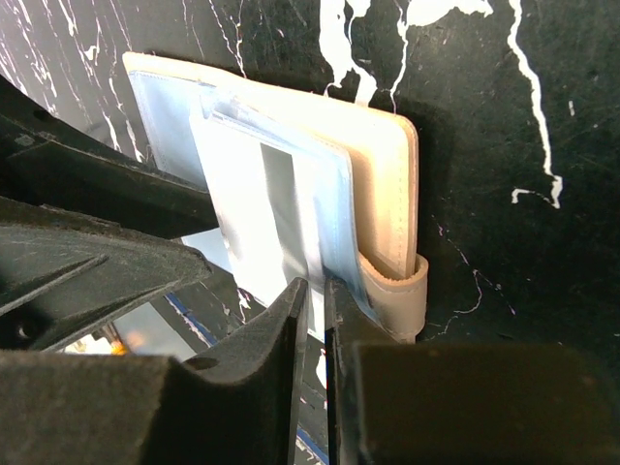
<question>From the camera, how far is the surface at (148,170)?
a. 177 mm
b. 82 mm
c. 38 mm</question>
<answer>a. 177 mm</answer>
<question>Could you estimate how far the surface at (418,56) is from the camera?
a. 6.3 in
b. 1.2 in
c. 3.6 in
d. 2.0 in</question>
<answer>c. 3.6 in</answer>
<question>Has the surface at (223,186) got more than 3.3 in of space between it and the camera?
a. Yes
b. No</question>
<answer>a. Yes</answer>
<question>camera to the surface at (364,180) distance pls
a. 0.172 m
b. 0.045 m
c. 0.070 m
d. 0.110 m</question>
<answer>d. 0.110 m</answer>
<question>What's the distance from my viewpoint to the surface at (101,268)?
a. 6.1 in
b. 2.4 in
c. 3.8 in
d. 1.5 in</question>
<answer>a. 6.1 in</answer>
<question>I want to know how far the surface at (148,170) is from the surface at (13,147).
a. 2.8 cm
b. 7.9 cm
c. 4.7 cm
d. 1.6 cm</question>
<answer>c. 4.7 cm</answer>
